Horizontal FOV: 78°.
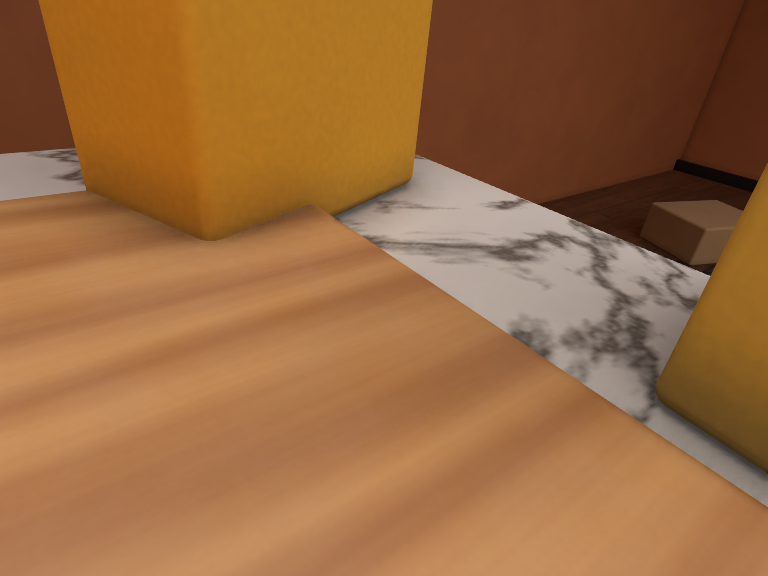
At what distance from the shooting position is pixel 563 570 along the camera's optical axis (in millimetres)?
115

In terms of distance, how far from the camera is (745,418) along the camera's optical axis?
0.550 ft

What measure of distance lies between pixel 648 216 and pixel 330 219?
292.7 cm

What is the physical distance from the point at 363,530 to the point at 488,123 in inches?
103.83

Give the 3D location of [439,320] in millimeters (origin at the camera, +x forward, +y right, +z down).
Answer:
(202, 24, 14)

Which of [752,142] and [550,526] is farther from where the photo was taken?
[752,142]

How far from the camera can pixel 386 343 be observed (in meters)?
0.186

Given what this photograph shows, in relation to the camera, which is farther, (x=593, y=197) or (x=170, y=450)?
(x=593, y=197)

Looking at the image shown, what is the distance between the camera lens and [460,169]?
8.369ft

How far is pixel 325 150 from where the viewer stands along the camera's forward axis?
29.8 centimetres

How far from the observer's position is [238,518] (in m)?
0.119

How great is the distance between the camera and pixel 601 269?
30.2 cm

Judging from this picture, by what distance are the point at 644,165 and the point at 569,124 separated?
4.345ft

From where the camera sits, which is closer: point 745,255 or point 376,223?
point 745,255

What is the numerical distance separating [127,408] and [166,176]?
13.8cm

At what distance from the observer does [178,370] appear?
163mm

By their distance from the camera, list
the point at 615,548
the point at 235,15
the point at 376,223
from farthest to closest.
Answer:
the point at 376,223 → the point at 235,15 → the point at 615,548

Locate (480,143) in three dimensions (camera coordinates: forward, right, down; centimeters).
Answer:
(255.3, 52.1, -78.1)

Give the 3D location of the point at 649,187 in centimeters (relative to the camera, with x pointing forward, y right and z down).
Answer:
(371.3, 208.6, -79.0)

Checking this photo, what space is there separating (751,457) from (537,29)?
107.18 inches

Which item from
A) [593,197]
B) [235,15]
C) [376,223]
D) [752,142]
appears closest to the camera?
[235,15]

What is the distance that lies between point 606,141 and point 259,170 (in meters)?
3.622

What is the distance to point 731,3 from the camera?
11.548 feet
